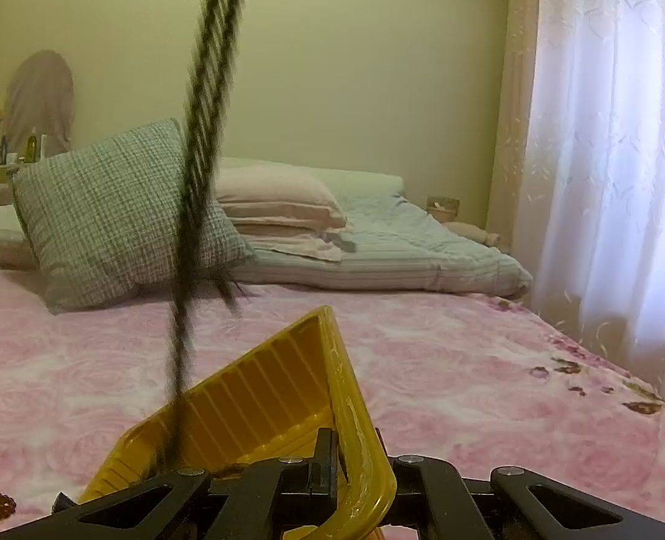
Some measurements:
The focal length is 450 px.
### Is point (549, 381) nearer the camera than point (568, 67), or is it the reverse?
Point (549, 381).

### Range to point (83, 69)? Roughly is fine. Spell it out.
One thousand eight hundred sixty-nine millimetres.

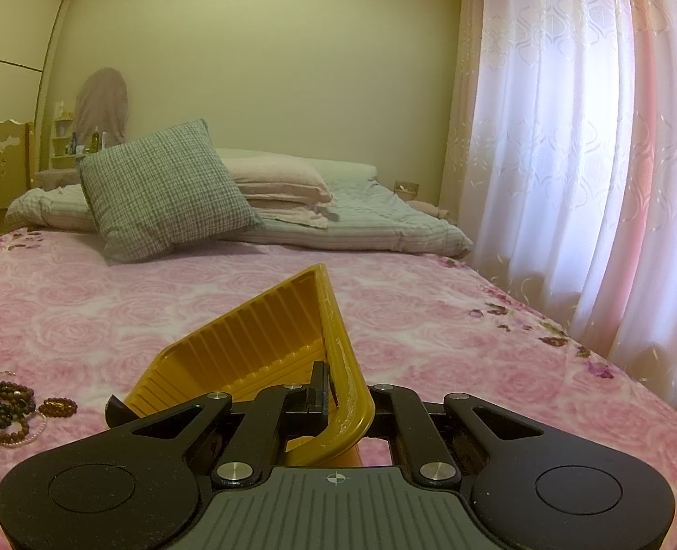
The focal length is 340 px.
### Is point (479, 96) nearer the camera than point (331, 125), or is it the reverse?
Point (479, 96).

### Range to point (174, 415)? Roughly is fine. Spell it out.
Seventy-one millimetres.

